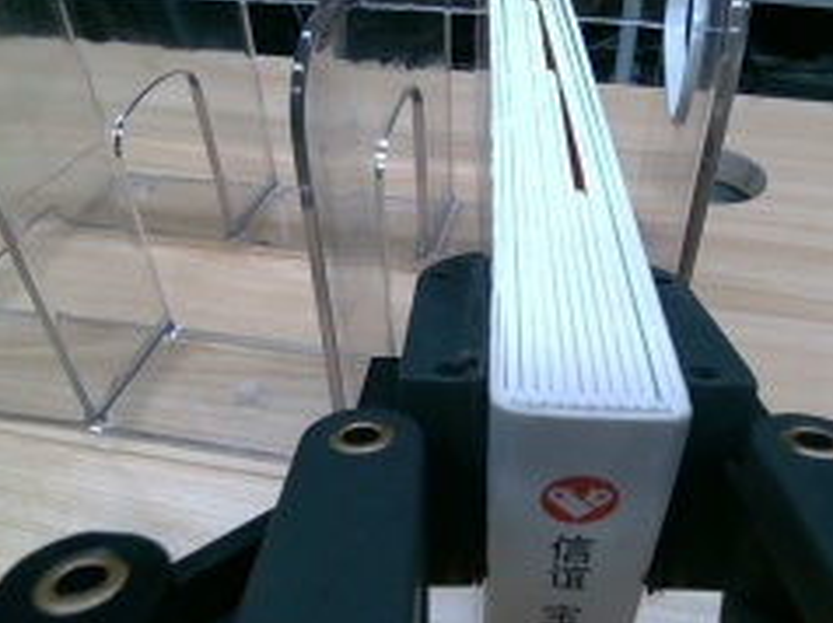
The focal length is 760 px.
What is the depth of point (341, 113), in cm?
17.3
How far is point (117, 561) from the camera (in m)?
0.060
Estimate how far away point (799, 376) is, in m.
0.251
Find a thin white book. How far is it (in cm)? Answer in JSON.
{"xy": [565, 194], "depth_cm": 9.8}
